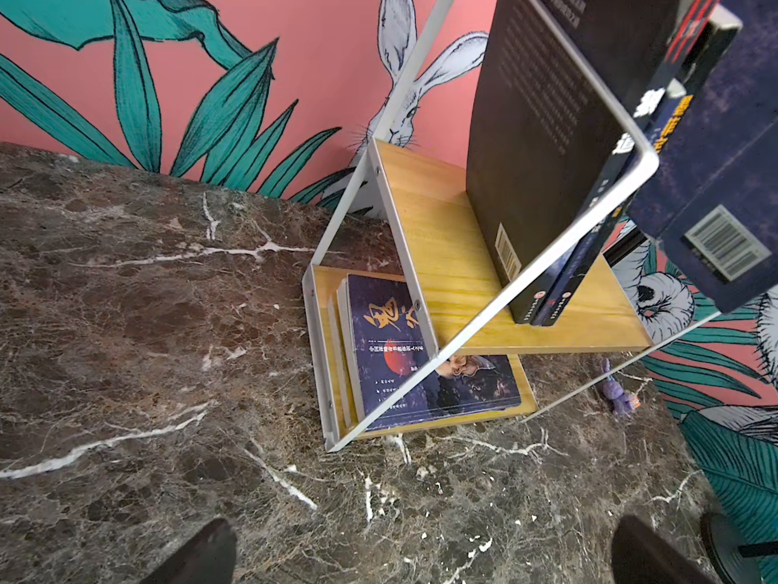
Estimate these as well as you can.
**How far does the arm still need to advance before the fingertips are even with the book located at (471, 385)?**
about 29.6 centimeters

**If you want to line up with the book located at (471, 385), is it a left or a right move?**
right

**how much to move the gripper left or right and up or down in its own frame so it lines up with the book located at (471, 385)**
5.7 centimeters to the right, then 17.1 centimeters down

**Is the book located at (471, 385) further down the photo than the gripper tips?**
no

